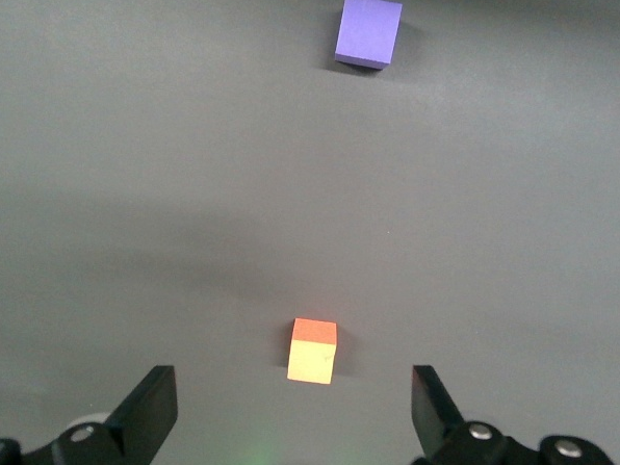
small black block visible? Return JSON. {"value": false}
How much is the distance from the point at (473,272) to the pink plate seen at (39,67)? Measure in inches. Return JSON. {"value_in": null}
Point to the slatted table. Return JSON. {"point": null}
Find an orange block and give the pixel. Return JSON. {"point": [312, 351]}
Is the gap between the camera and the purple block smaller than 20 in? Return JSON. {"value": true}
